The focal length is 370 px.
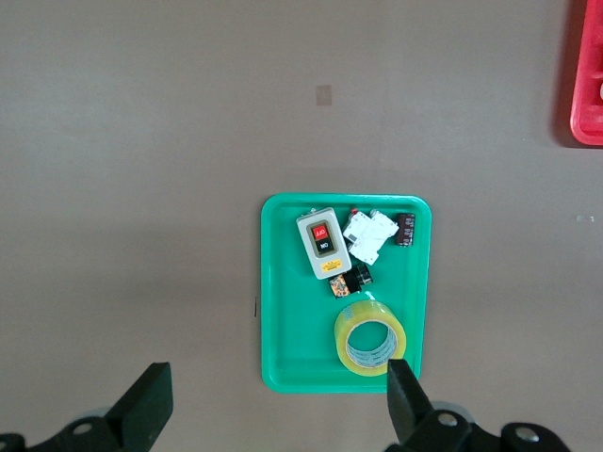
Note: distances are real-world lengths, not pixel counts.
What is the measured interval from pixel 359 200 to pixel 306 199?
82 millimetres

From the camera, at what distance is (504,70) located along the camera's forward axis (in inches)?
21.98

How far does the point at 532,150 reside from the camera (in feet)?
1.901

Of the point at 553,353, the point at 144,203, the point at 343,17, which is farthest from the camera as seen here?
the point at 553,353

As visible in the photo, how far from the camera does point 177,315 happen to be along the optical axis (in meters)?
0.610

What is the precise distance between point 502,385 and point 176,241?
620 millimetres

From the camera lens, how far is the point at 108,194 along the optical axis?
0.575m

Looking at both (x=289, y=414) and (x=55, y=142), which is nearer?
(x=55, y=142)

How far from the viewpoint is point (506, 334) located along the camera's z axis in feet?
2.068

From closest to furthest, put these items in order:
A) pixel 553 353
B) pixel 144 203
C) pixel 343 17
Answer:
pixel 343 17
pixel 144 203
pixel 553 353

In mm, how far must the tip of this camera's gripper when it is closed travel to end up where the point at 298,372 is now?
494

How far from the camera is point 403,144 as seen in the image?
0.573 metres

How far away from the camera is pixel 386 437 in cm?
65.9

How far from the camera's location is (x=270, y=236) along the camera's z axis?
0.566 meters

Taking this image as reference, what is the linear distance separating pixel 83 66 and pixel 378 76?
17.49 inches

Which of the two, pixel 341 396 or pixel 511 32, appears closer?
pixel 511 32

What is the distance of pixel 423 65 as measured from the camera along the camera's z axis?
21.82 inches

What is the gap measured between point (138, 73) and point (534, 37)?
60.4 centimetres

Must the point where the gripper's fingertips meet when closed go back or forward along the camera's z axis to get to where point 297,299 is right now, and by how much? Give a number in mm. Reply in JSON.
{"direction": "forward", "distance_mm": 444}

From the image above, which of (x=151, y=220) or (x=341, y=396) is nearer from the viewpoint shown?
(x=151, y=220)

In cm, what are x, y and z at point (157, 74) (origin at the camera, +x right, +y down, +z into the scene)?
(-22.1, -23.4, 54.7)

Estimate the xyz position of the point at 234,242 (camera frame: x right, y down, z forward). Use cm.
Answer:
(-11.4, 2.0, 59.2)

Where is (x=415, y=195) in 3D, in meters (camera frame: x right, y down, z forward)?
(0.179, -0.056, 0.586)

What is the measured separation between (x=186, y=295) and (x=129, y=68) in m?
0.363

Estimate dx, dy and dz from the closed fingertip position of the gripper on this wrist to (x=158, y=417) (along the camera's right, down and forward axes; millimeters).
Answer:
(-45, 9, -28)

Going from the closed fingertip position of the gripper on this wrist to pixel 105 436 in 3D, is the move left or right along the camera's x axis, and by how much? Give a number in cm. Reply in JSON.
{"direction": "left", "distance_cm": 4.5}

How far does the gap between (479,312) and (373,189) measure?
282mm
